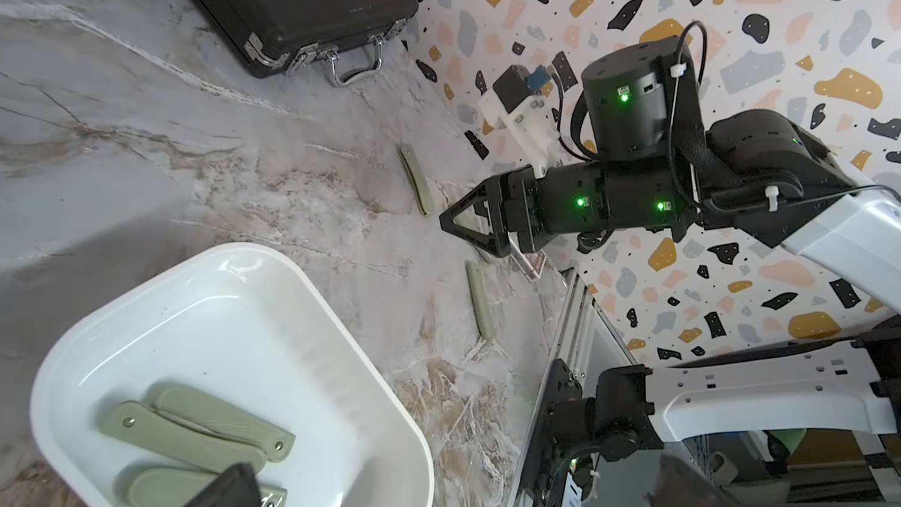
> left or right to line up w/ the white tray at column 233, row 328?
Left for the white tray.
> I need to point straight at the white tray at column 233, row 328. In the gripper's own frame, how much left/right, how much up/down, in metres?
It's 0.175 m left and 0.110 m down in the gripper's frame.
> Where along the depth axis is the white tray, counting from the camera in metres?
It's about 0.322 m away.
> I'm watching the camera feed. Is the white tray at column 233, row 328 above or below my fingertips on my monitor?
In the 2D image, the white tray at column 233, row 328 is above the fingertips.
